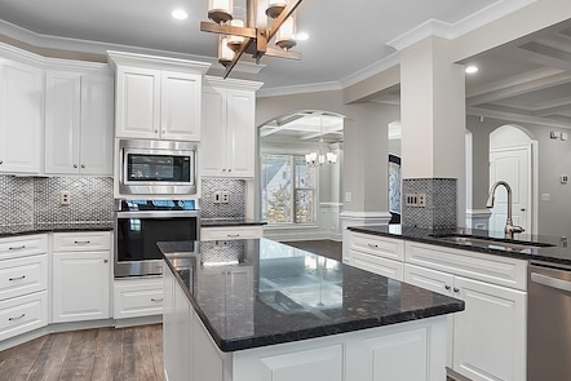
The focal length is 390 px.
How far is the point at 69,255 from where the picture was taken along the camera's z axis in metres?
3.38

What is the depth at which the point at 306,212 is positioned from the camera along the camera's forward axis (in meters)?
9.90

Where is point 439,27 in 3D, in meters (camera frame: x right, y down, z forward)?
(1.29, -1.36, 3.27)

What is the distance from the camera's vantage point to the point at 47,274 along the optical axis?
3.31m

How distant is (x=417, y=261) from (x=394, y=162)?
24.7 ft

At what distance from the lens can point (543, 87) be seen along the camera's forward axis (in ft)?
15.6

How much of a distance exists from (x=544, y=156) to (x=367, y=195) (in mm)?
3990

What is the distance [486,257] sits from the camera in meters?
2.27

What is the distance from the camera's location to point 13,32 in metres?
3.37

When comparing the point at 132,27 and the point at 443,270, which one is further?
the point at 132,27

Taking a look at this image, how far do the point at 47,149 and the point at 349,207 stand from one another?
11.5 feet

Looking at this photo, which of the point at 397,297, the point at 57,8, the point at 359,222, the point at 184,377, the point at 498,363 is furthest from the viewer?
the point at 359,222

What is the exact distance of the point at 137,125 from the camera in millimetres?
3488

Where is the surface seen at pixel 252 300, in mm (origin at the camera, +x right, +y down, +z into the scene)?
(-98, 326, 1155)

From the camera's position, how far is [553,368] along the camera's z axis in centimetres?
194

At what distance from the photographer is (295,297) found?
3.91 ft

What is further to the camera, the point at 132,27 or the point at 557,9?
the point at 132,27

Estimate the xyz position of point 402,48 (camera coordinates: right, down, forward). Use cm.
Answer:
(109, -132, 365)

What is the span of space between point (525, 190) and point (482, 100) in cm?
245

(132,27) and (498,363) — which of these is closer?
(498,363)

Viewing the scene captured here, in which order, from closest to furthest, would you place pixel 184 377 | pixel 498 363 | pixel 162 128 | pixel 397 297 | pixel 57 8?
pixel 397 297
pixel 184 377
pixel 498 363
pixel 57 8
pixel 162 128

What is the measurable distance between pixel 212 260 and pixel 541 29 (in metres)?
2.71

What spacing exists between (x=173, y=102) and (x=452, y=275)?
2.75m
